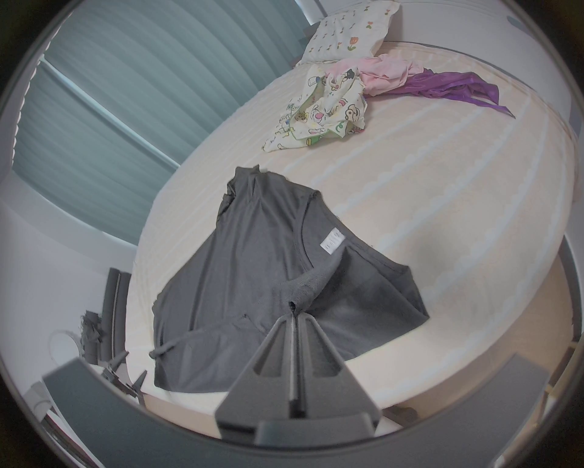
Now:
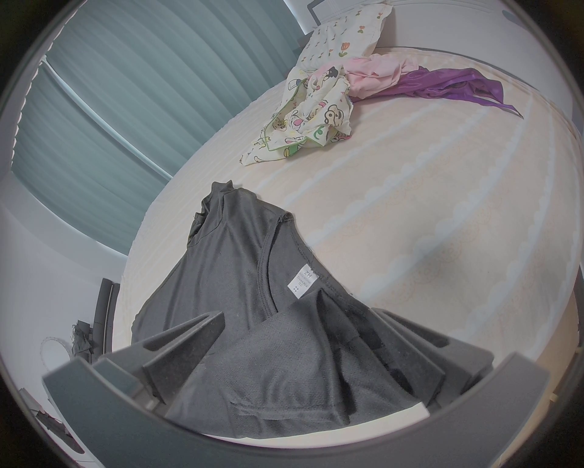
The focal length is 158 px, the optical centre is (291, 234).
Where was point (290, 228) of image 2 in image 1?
[319, 203]
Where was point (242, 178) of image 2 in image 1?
[267, 163]
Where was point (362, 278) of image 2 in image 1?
[378, 236]
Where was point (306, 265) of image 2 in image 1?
[334, 229]
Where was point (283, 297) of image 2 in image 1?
[316, 254]
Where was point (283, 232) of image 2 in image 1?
[313, 205]
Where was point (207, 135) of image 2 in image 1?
[214, 123]
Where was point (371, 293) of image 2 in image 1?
[384, 247]
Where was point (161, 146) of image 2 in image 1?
[168, 135]
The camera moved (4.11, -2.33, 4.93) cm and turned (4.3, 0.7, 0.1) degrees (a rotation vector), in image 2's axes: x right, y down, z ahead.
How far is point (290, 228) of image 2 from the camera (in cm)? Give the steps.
Match in image 1: (319, 203)
Lens distortion: small
With the camera's turn undone = (319, 203) rotated by (-4.3, -0.7, -0.1) degrees = (317, 215)
Parallax in x = 317 - 290 = 27 px
Pixels from centre = 317 - 291 = 26 px
Depth = (focal length * move right - pixels from centre * move ahead) / parallax = (158 * 4.11 - 26 * 4.93) / 27 = (649.38 - 128.18) / 27 = 521.2 / 27 = 19.3 cm
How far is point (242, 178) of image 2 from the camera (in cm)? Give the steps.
Match in image 1: (267, 163)
Lens distortion: small
With the camera's turn undone = (267, 163) rotated by (-4.3, -0.7, -0.1) degrees = (266, 177)
Parallax in x = 266 - 242 = 24 px
Pixels from centre = 266 - 291 = -25 px
Depth = (focal length * move right - pixels from centre * move ahead) / parallax = (158 * 4.11 - (-25) * 4.93) / 24 = (649.38 - (-123.25)) / 24 = 772.63 / 24 = 32.2 cm
